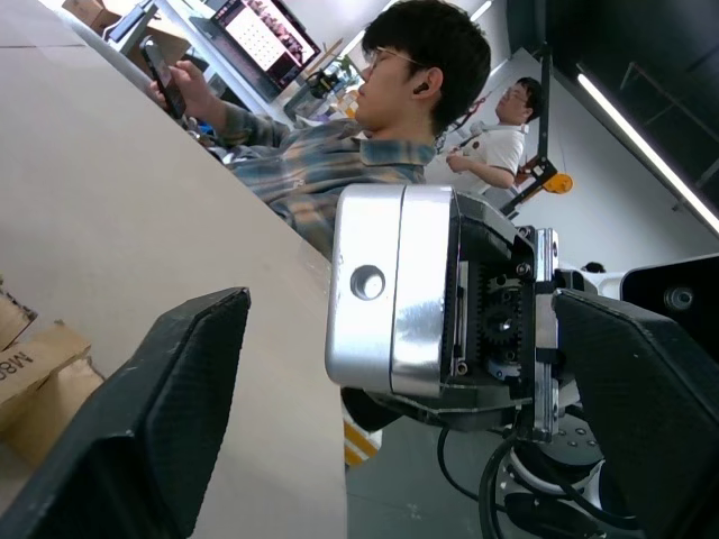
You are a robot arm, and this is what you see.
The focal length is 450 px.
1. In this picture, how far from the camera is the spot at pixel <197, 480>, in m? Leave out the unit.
0.07
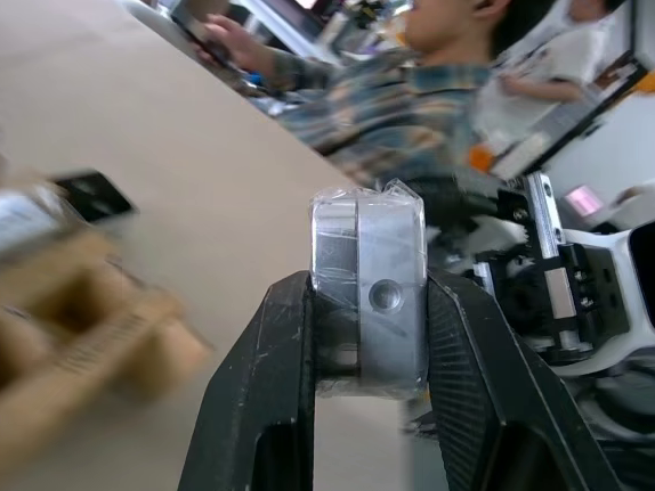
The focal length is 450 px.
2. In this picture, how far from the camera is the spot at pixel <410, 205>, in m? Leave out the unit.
0.10
